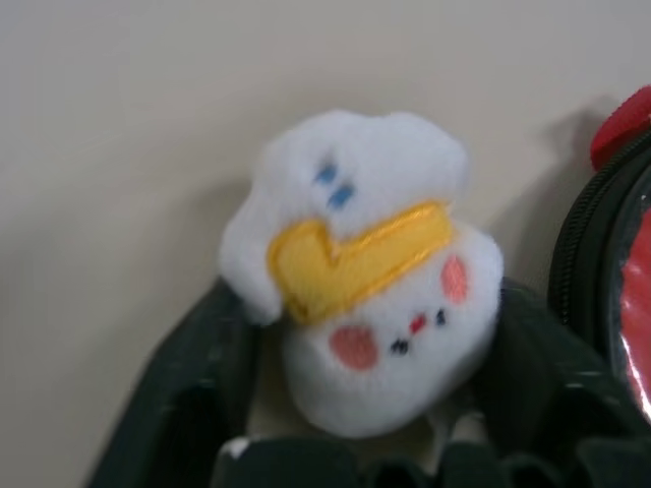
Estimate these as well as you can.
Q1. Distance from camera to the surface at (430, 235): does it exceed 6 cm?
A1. Yes

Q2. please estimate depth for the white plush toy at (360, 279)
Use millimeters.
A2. 75 mm

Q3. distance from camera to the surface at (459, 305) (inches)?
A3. 3.0 in

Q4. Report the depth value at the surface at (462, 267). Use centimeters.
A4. 7.8 cm

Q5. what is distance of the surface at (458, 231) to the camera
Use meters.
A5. 0.083 m

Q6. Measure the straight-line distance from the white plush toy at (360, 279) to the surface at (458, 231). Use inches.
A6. 1.0 in

